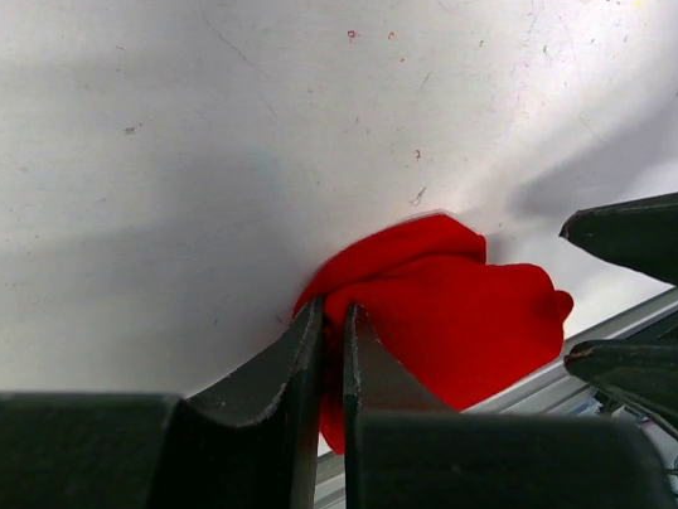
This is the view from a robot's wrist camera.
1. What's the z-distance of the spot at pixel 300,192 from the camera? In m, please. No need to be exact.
0.14m.
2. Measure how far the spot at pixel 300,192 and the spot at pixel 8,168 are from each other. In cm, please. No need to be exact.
7cm.
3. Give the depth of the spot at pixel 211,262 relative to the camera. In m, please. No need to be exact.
0.13m.
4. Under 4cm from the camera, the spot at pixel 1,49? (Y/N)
N.
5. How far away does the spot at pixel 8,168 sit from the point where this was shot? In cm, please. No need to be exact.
10cm.
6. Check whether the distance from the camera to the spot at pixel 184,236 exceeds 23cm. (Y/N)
N.
